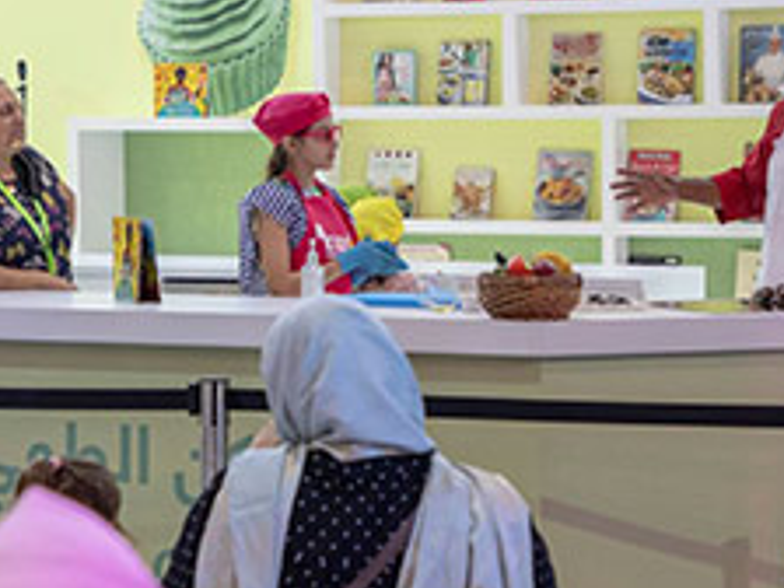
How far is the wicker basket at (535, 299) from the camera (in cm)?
420.7
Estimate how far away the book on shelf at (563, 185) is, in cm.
723.4
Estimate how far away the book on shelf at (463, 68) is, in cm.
727.3
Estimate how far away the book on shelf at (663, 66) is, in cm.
705.9
